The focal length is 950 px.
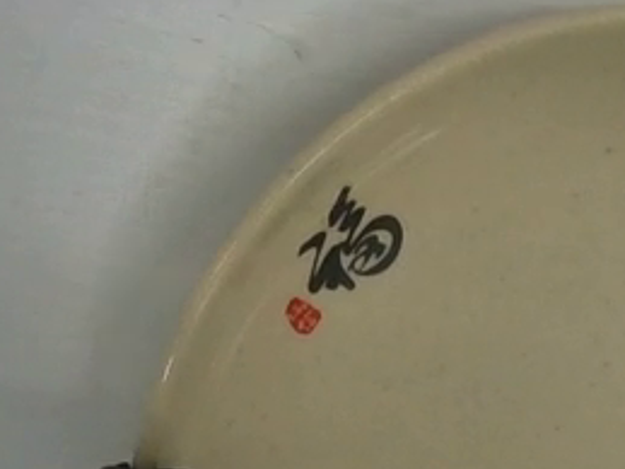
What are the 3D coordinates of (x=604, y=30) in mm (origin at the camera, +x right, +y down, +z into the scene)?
(44, -31, 160)

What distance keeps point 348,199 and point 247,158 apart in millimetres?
18

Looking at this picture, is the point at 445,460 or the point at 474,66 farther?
the point at 445,460

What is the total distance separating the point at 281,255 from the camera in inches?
6.19

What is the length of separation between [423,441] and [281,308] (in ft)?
0.13

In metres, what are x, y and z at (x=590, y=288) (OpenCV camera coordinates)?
(0.048, 0.010, 0.178)

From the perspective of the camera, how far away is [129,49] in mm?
148

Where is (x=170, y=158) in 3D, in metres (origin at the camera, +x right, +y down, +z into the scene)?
(-0.023, -0.012, 0.154)

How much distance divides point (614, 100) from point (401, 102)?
3.7 centimetres

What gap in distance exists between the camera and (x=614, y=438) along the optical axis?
19.1 centimetres

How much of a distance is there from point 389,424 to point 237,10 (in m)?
0.08

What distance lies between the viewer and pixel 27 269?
15.1cm

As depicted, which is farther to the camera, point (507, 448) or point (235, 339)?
point (507, 448)

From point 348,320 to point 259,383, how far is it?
0.061ft

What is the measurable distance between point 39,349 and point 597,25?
10.2cm

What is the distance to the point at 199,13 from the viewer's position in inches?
5.90

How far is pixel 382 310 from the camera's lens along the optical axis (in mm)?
166

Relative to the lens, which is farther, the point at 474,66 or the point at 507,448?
the point at 507,448

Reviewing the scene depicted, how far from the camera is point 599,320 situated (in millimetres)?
181

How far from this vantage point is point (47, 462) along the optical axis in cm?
16.1

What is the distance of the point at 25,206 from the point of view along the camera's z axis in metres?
0.15
